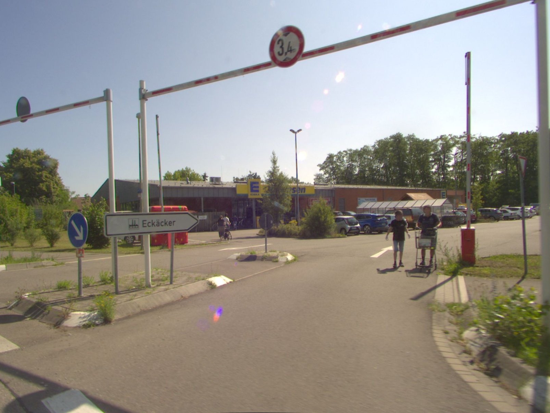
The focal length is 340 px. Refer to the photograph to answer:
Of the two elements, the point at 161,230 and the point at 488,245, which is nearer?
the point at 161,230

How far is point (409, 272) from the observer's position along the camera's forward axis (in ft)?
30.4

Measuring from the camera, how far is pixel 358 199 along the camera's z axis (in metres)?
58.9

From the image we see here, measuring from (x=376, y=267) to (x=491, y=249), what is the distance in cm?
751

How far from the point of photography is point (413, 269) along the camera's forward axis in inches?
387

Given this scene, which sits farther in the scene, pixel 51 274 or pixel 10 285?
pixel 51 274

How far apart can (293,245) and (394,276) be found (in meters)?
9.25

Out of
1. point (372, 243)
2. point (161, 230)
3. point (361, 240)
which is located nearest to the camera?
point (161, 230)

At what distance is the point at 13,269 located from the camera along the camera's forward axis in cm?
956

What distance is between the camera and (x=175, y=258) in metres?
11.9

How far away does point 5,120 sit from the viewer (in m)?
8.44

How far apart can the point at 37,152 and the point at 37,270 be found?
52181 mm

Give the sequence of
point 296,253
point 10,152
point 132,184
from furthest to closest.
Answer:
1. point 10,152
2. point 132,184
3. point 296,253

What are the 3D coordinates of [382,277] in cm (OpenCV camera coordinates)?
(267, 171, 851)

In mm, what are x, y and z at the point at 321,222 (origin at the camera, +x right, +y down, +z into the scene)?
(3403, 1137, 24809)

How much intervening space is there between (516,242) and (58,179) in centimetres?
6030

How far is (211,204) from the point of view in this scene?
138 ft

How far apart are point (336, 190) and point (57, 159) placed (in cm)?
4437

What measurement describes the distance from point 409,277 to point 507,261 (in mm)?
4501

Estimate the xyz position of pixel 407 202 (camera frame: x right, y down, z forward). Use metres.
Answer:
(13.80, -0.42, 35.92)

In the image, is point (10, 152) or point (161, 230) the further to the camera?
point (10, 152)

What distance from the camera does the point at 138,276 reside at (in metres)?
7.60

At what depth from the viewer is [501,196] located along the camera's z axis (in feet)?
268
